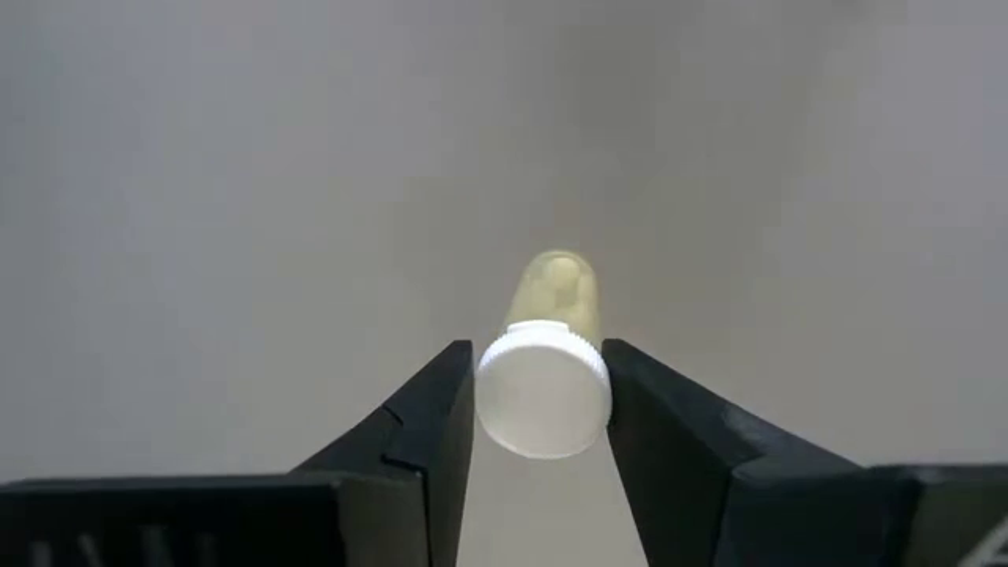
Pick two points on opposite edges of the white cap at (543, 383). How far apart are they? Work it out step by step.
Actual size: about 2.6 cm
Opposite edges: (543, 320), (543, 457)
Size in pixels = 457 - 320 = 137 px
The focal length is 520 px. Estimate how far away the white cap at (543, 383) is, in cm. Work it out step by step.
Depth = focal length * actual size / size in pixels = 520 * 2.6 / 137 = 9.9 cm
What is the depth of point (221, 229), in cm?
21.0
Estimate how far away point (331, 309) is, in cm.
20.4
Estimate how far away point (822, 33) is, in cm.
16.2
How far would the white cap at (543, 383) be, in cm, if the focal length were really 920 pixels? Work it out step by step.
Depth = focal length * actual size / size in pixels = 920 * 2.6 / 137 = 17.5 cm
